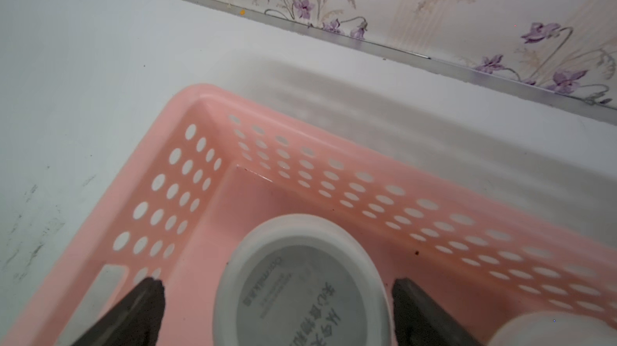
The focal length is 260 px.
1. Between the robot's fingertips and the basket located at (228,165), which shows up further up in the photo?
The basket located at (228,165)
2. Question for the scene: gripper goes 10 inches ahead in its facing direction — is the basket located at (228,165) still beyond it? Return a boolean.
False
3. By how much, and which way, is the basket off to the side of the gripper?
1.4 inches left
